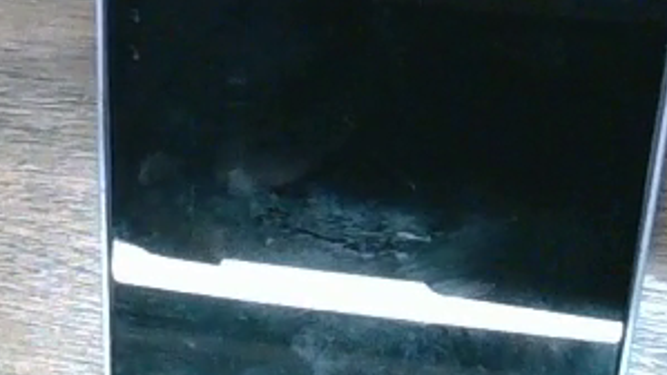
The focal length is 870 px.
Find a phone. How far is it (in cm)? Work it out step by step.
Location: (393, 21)
Edge pixels: (103, 205), (654, 205)
Apparent span = 654 − 103 = 551 px
Actual span ≈ 7.2 cm
Depth = focal length × actual span / apparent span = 870 × 7.2 / 551 = 11.4 cm
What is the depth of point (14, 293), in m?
0.136
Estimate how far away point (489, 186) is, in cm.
11.0
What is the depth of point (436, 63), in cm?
10.7
